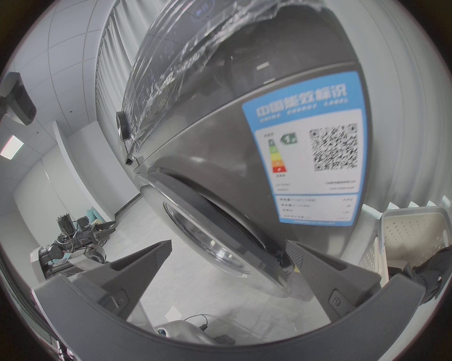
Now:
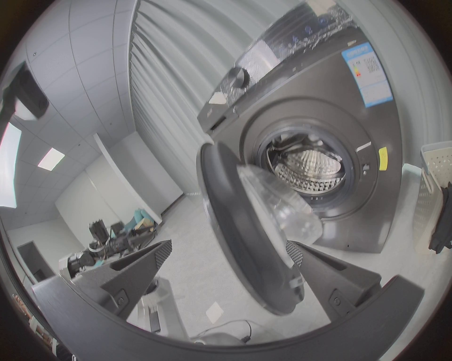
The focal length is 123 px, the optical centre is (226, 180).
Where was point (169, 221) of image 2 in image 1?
[122, 223]
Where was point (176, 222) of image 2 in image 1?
[128, 227]
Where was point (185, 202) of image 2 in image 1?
[140, 203]
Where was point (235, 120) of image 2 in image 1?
[139, 167]
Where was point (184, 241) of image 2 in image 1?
[132, 251]
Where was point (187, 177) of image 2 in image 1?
hidden
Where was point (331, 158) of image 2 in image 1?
hidden
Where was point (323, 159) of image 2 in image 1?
hidden
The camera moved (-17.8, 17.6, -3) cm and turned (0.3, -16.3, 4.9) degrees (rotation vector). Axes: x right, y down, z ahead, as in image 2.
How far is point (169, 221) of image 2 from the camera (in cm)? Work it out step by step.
Match in image 1: (122, 223)
Lens distortion: too large to triangulate
Depth ~ 268.3 cm
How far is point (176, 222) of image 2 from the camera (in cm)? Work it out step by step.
Match in image 1: (128, 227)
Lens distortion: too large to triangulate
Depth ~ 227.3 cm
